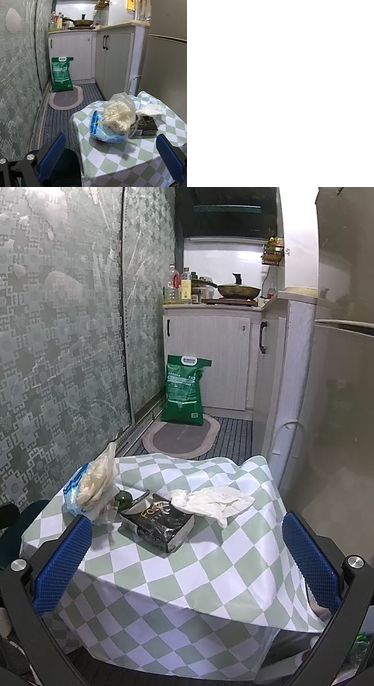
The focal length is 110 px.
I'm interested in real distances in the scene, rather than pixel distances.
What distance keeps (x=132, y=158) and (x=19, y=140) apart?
534mm

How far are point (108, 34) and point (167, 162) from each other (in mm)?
976

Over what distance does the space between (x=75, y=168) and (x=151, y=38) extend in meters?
0.715

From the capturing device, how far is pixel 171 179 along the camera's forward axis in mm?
178

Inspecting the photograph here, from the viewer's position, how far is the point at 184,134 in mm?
199

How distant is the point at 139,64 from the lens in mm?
594

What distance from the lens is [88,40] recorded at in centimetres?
128.5

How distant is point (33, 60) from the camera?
31.27 inches

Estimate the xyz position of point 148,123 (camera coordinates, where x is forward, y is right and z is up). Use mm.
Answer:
(236, 128, -70)

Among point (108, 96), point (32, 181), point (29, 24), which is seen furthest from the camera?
point (108, 96)

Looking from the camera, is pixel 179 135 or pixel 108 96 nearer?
pixel 179 135

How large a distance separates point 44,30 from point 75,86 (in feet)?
2.799

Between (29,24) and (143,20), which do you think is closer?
(29,24)

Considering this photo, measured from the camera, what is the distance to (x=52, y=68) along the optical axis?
1.290 metres

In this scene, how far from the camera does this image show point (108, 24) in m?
1.228

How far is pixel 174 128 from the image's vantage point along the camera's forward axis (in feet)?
0.752

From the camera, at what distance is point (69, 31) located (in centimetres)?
119.5

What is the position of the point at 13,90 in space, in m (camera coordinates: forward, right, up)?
(0.464, -0.407, 0.025)

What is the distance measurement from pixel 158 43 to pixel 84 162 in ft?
1.700

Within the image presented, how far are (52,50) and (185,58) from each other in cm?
134.1

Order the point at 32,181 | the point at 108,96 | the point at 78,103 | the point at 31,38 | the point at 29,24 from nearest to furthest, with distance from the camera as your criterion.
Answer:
the point at 32,181 → the point at 29,24 → the point at 31,38 → the point at 108,96 → the point at 78,103

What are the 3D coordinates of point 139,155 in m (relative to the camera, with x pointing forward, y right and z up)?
(0.178, 0.085, -0.117)

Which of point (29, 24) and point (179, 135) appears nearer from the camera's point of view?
point (179, 135)
